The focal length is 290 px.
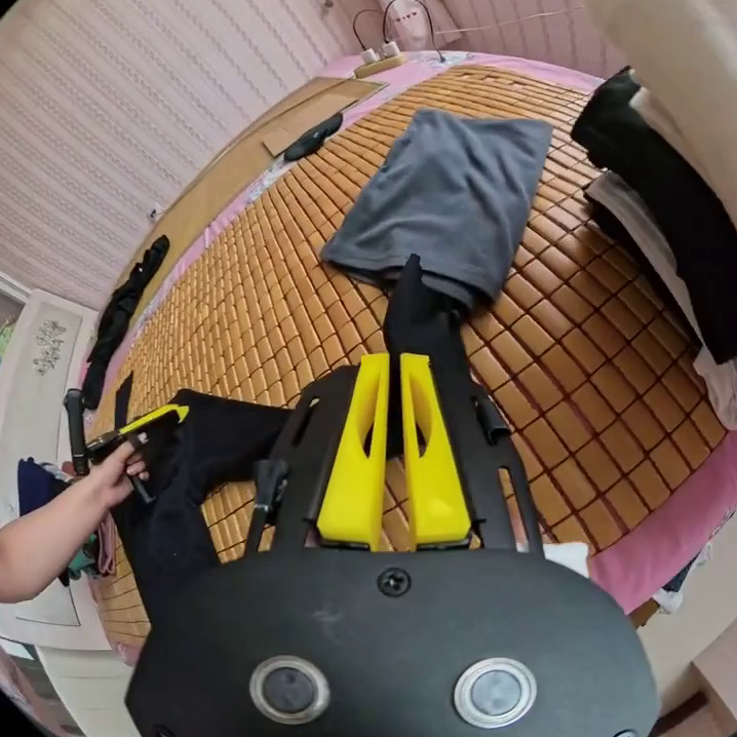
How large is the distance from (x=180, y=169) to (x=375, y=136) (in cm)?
138.8

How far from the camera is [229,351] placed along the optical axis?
1.269 ft

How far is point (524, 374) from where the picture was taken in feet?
0.639

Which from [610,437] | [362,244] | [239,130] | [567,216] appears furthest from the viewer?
[239,130]

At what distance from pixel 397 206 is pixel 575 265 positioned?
7.80 inches

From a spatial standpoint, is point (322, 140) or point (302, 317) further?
point (322, 140)

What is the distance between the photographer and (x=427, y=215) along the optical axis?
10.60 inches

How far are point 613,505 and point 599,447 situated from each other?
0.043m

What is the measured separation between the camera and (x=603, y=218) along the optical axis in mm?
183

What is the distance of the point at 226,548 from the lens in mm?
287

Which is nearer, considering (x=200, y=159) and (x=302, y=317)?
(x=302, y=317)

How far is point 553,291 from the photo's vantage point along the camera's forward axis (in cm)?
19.9

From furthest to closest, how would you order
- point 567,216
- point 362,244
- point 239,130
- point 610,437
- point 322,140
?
point 239,130, point 322,140, point 362,244, point 567,216, point 610,437

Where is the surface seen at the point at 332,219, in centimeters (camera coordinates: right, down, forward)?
(-5.5, -21.1, 37.3)

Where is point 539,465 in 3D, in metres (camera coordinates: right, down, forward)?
(0.118, 0.069, 0.172)

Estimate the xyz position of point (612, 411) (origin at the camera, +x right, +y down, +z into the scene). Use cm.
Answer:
(17.0, 3.3, 15.5)

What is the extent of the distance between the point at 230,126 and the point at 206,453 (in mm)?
1583

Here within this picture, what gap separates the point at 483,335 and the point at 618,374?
4.38 inches

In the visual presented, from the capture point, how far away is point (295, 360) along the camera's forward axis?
1.034ft

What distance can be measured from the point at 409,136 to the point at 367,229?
15.4 cm

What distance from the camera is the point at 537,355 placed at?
0.193m

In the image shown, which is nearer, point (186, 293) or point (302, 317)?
point (302, 317)

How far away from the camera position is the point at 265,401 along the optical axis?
0.319 metres
